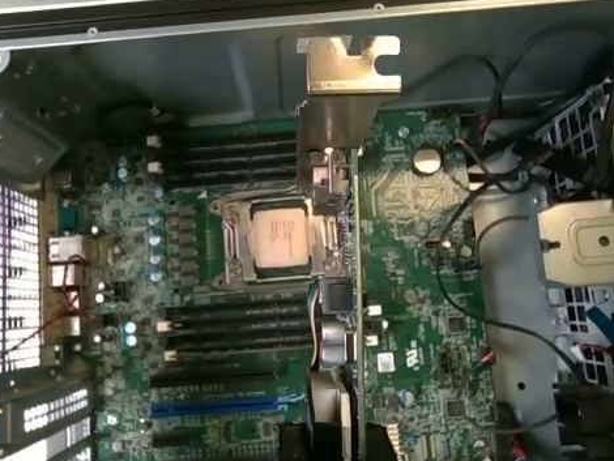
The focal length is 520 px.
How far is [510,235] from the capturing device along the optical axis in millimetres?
396

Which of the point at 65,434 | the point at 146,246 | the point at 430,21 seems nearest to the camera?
the point at 430,21

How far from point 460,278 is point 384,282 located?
0.181ft

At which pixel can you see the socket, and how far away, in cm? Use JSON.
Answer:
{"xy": [274, 238], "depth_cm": 37.3}

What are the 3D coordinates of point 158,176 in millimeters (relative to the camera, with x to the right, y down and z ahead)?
(-111, -40, 381)

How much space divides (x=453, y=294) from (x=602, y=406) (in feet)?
0.38

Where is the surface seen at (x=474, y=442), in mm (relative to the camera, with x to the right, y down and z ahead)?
(117, 148, 361)

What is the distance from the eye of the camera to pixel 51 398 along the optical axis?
0.983ft

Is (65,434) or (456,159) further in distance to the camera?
(456,159)

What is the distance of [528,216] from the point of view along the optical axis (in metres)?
0.40

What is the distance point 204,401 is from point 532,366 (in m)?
0.24

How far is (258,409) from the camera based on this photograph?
0.35 meters

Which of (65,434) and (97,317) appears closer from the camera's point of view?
(65,434)

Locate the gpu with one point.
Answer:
[339, 180]

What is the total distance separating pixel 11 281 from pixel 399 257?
0.26 metres

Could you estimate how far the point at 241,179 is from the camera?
385 mm

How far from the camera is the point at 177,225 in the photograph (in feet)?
1.25

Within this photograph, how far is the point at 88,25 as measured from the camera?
24.3cm

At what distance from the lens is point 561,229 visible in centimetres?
30.0
